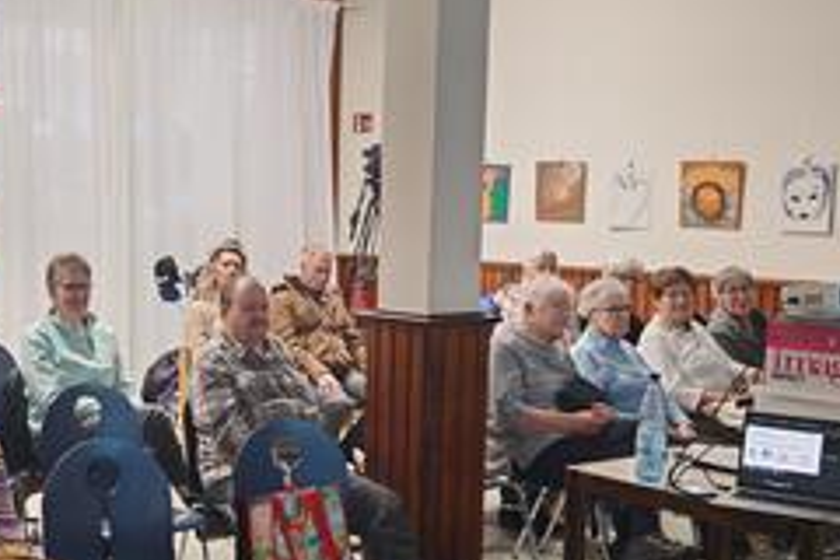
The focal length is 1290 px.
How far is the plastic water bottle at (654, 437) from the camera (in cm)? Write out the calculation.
Edges: (653, 378), (650, 486)
Real size ≈ 27.8 cm
Size in the image = √((653 − 650)² + (486 − 378)²) = 108 px
Depth = focal length × real size ÷ size in the image = 1290 × 27.8 ÷ 108 = 332.1 cm
